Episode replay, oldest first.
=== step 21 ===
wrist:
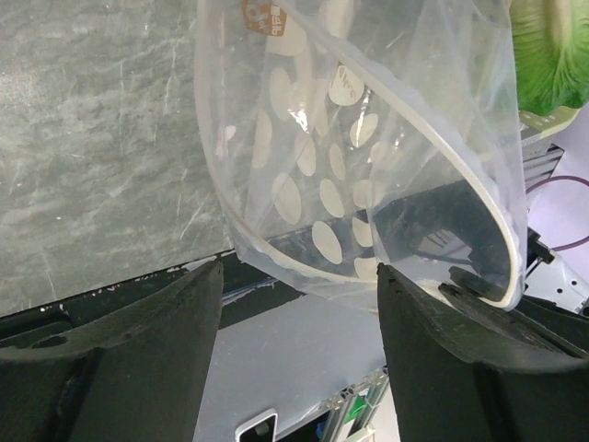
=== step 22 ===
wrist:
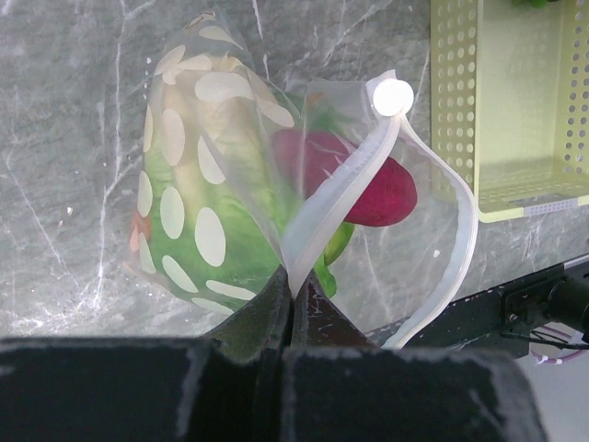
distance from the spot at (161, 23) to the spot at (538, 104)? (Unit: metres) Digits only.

0.439

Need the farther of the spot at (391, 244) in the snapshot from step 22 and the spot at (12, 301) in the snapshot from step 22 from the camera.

spot at (391, 244) in the snapshot from step 22

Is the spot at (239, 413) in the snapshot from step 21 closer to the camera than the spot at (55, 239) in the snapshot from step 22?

No

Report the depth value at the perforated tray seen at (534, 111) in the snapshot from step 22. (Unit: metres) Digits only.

0.477

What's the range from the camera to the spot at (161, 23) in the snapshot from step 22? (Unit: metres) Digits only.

0.340

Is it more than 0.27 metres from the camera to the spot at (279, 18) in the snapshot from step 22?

Yes

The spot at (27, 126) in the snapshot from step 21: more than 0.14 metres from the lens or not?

Yes

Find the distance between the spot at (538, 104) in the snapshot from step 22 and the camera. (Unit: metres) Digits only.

0.477

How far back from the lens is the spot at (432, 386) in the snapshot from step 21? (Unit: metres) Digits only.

0.079

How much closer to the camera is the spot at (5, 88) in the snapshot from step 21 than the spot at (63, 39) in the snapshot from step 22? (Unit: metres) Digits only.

0.090

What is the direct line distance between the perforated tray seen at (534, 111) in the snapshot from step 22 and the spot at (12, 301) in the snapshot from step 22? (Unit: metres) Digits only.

0.592

